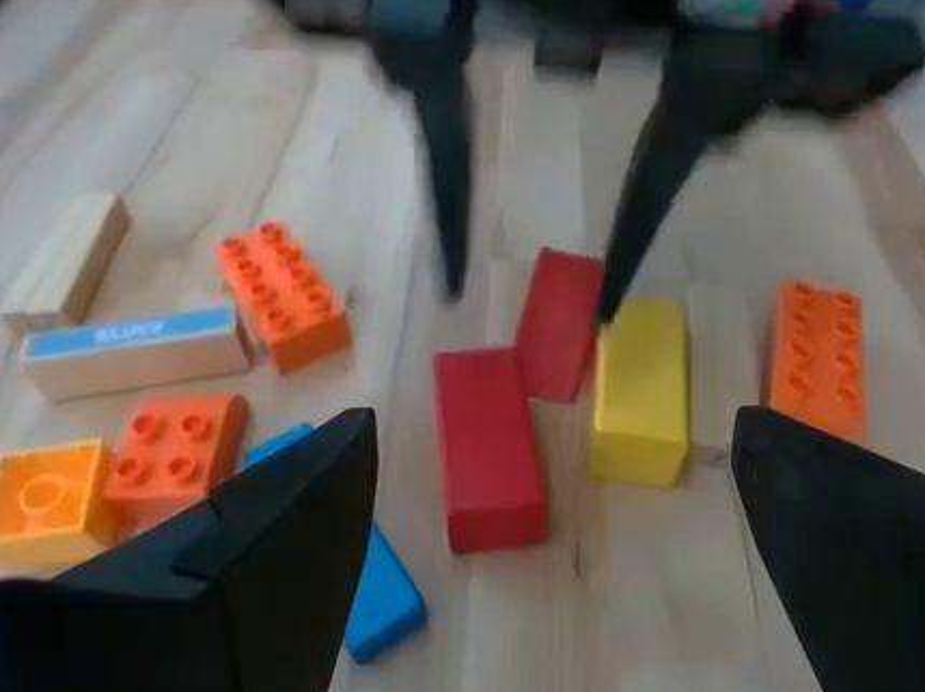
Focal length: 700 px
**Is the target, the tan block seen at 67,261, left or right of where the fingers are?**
I'd say left.

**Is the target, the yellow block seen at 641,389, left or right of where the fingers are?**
I'd say right.

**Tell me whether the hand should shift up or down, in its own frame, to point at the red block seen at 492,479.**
Shift down.

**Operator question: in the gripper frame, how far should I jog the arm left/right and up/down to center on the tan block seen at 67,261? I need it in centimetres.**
Shift 19cm left and 2cm down.

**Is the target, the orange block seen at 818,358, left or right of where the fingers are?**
I'd say right.

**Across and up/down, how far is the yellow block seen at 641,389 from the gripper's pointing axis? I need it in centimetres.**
Shift 4cm right and 4cm down.

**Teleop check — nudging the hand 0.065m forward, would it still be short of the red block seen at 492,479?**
yes

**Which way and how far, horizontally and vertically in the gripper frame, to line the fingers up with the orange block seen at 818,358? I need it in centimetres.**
It's 11cm right and 4cm down.

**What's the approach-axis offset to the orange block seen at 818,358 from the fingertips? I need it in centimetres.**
That'd be 13cm.

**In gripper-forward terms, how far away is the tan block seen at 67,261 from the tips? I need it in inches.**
7in along the approach axis.

